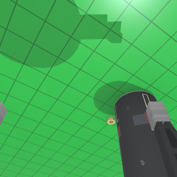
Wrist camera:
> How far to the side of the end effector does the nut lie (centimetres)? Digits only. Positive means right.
3.6
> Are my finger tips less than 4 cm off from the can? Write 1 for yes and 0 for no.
0
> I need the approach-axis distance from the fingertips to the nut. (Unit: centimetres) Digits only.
8.2
